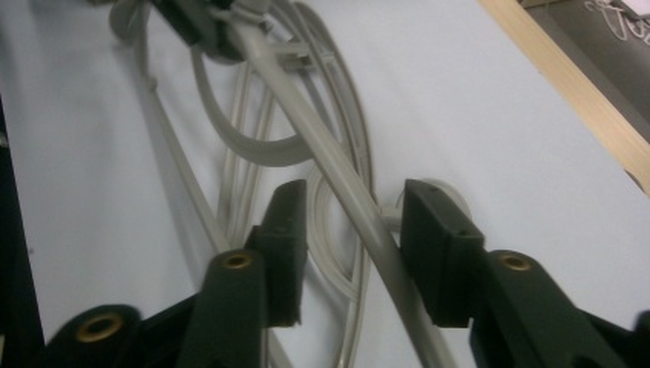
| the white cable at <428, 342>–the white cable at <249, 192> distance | 17.9cm |
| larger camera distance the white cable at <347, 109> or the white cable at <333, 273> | the white cable at <347, 109> |
